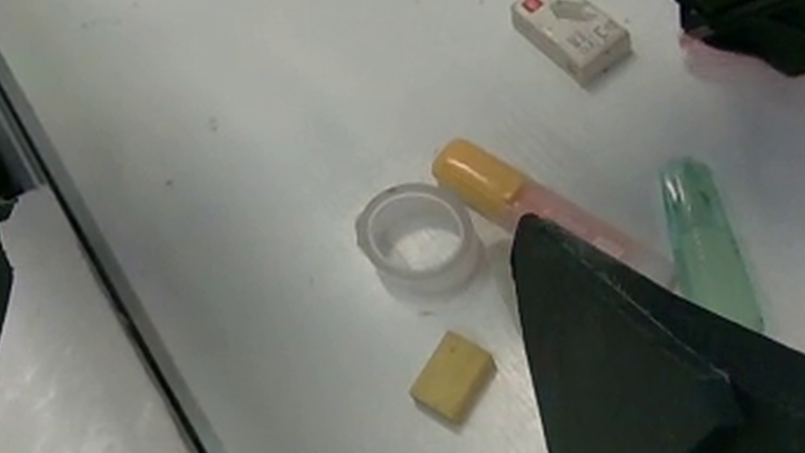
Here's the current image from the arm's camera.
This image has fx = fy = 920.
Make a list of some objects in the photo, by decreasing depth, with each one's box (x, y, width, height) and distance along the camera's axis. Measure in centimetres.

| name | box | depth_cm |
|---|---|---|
| clear plastic ring | [357, 184, 126, 113] | 42.9 |
| small yellow block | [411, 332, 84, 93] | 38.2 |
| green plastic tube | [660, 159, 105, 173] | 37.0 |

